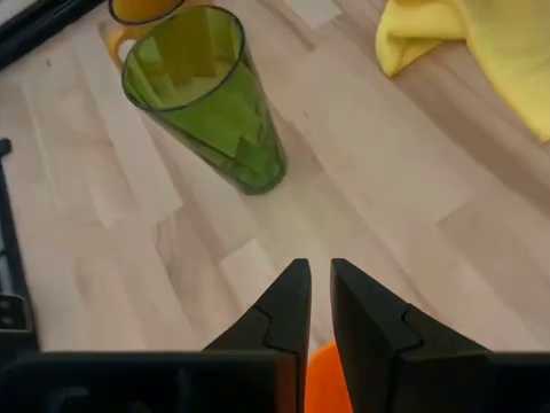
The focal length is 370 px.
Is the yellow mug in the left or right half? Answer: left
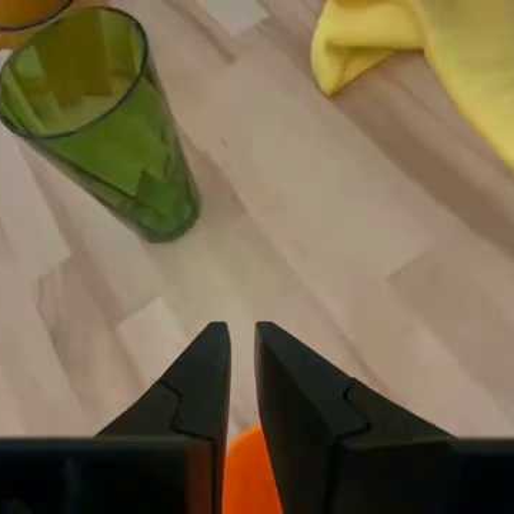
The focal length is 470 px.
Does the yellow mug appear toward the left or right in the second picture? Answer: left
